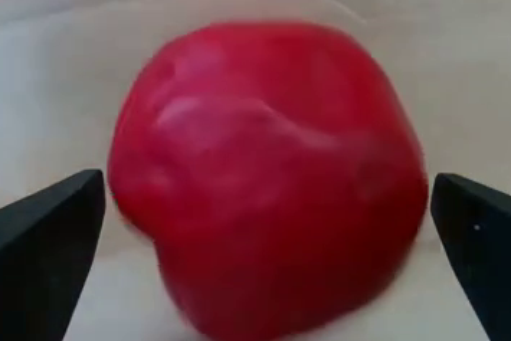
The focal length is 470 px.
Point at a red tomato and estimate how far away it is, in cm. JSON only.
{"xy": [269, 183], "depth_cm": 8.2}
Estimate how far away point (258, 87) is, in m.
0.086
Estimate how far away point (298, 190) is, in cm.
8.3
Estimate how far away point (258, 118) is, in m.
0.083
